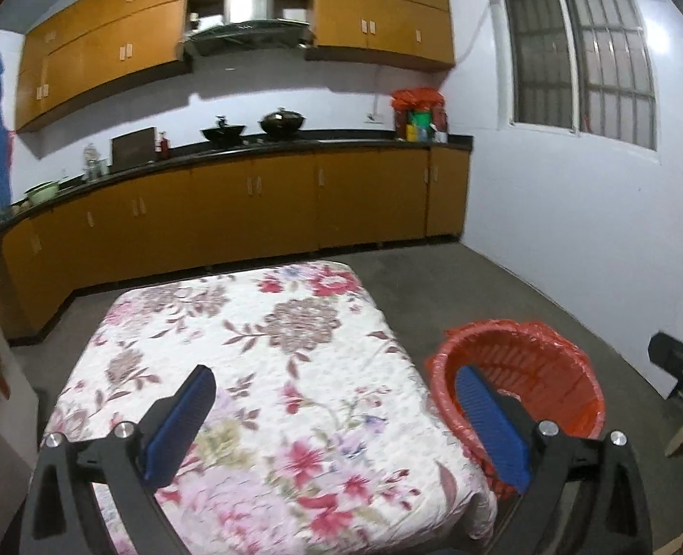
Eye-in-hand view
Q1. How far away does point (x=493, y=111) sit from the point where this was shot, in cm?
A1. Depth: 157.2 cm.

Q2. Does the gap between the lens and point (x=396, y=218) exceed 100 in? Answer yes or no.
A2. No

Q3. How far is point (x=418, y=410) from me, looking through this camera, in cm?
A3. Close to 30.2 cm.

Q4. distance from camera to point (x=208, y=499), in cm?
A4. It's about 19.9 cm away.

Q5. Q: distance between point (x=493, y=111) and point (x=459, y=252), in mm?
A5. I'd say 1079 mm.

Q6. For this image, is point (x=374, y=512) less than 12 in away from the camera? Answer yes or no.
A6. Yes

